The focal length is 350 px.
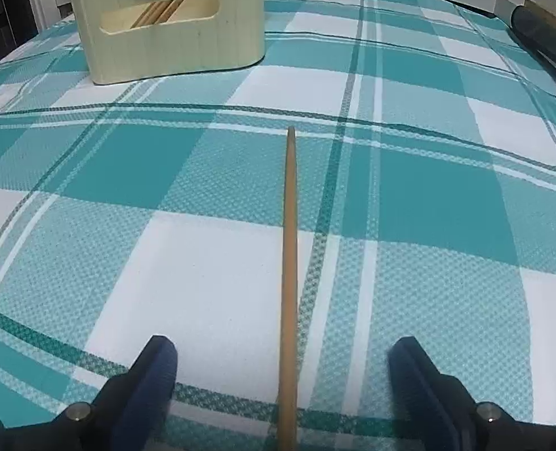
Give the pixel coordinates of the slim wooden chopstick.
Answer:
(287,297)

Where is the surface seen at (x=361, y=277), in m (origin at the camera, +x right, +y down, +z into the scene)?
(0.033, 0.021, 0.136)

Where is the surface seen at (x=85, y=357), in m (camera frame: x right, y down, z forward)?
(-0.074, 0.050, 0.112)

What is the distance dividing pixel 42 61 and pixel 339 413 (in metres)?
0.50

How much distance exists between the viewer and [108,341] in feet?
0.39

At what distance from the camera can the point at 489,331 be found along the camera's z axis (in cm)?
11.7

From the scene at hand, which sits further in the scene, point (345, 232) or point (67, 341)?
point (345, 232)

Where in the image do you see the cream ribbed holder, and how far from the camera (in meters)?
(168, 7), 0.217 meters

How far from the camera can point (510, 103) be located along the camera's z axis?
24.4cm

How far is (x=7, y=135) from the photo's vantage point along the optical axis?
0.23 meters

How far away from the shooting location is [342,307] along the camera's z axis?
12.8 centimetres

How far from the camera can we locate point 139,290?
0.13 metres

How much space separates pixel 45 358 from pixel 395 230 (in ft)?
0.53

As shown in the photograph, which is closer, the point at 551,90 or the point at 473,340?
the point at 473,340

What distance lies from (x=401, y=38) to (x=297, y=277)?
0.33 m

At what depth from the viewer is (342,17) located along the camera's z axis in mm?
375

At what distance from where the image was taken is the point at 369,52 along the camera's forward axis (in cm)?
29.4

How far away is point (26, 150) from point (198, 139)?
141mm

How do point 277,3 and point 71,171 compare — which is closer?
point 71,171
